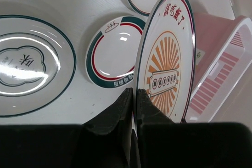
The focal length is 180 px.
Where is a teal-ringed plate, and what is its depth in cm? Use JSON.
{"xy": [114, 57], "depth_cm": 40.7}
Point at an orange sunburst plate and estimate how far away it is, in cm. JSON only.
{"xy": [165, 60], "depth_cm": 20.6}
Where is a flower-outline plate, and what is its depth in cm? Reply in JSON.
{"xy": [25, 62], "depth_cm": 29.2}
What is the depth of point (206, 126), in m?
0.034
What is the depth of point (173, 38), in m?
0.208
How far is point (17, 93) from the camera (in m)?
0.308
